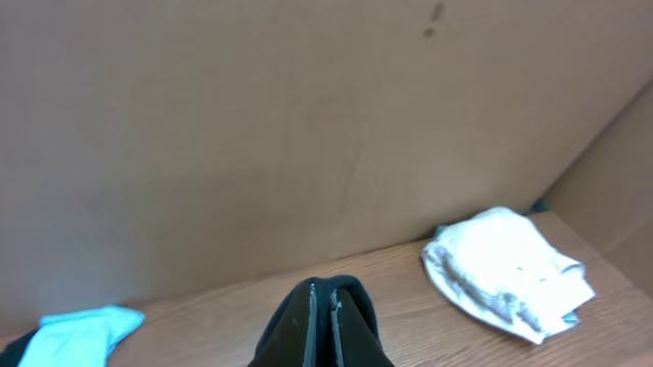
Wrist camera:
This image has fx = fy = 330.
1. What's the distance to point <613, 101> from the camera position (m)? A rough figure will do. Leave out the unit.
0.69
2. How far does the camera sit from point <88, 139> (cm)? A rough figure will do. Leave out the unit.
35
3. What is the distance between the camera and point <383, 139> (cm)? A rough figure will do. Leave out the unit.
51
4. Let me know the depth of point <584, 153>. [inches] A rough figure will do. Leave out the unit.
33
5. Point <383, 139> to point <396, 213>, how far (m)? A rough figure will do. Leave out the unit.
0.23
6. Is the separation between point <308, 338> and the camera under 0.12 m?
yes
